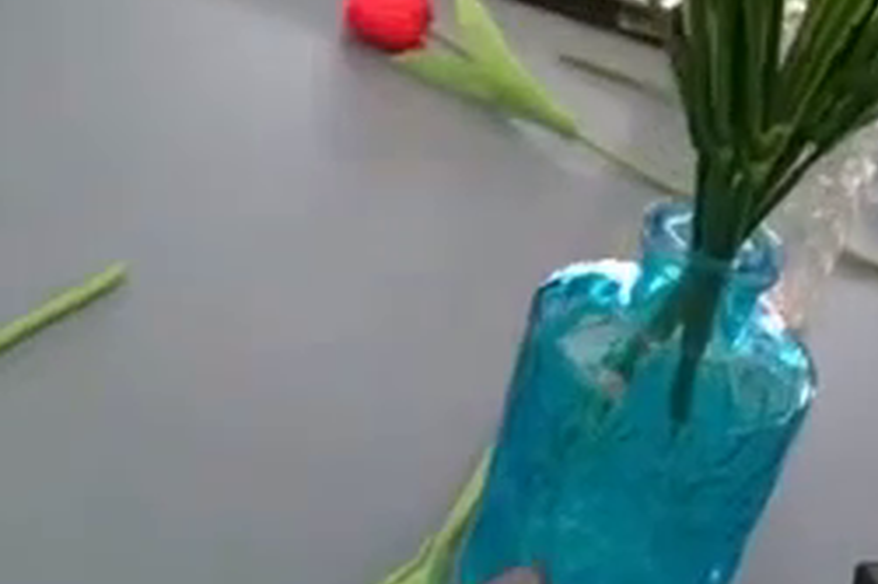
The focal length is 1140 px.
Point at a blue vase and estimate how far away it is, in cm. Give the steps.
Location: (652, 484)
Edge pixels: (505, 409), (771, 494)
Size in pixels = sqrt((771 - 505)^2 + (494 - 409)^2) = 279 px
Real size ≈ 5.9 cm
Distance from the camera = focal length * real size / size in pixels = 1140 * 5.9 / 279 = 24.1 cm
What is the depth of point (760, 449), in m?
0.23
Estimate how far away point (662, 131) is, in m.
0.55
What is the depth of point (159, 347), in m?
0.33
